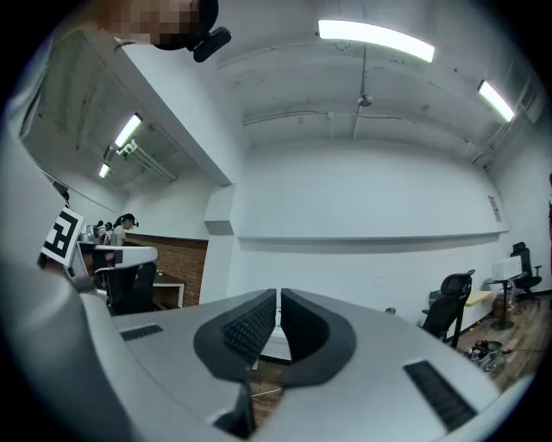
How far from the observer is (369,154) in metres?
1.58

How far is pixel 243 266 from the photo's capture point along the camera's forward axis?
158.5cm

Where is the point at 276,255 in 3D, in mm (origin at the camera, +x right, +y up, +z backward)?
(-23, -391, -1543)

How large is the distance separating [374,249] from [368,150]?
146.8 cm

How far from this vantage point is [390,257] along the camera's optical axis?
1.21 metres

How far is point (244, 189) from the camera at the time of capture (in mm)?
1802

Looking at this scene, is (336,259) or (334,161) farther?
(334,161)

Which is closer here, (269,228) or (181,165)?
(269,228)

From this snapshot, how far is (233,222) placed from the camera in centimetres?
152.4

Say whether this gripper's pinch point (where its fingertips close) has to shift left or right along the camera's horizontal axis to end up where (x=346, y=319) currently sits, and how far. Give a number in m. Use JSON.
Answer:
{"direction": "right", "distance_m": 0.043}

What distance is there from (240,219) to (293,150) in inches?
53.37

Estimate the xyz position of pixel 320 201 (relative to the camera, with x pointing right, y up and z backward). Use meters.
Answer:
(0.498, 0.251, -1.489)

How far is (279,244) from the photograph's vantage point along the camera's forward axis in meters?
1.58

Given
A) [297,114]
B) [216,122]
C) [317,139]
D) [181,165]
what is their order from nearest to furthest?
[216,122]
[297,114]
[317,139]
[181,165]

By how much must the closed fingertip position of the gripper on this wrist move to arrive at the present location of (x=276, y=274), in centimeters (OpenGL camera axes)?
(-1.5, -55.6, -135.2)

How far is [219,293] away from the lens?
4.382 feet

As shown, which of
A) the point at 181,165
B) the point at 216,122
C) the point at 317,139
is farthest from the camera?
the point at 181,165

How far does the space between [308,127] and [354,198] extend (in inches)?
52.97

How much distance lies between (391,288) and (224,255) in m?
1.98

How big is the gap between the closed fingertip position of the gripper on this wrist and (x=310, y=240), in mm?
1467

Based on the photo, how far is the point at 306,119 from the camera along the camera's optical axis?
1.64m

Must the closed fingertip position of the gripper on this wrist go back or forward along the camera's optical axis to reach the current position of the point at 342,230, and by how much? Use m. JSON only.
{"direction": "forward", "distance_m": 1.204}

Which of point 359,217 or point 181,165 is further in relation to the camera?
point 181,165

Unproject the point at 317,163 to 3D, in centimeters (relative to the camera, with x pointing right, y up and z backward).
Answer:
(55.9, 83.8, -170.8)

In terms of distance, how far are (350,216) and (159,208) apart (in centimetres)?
362.6

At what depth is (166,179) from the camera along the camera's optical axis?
257.3 cm

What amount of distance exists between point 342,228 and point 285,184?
915mm
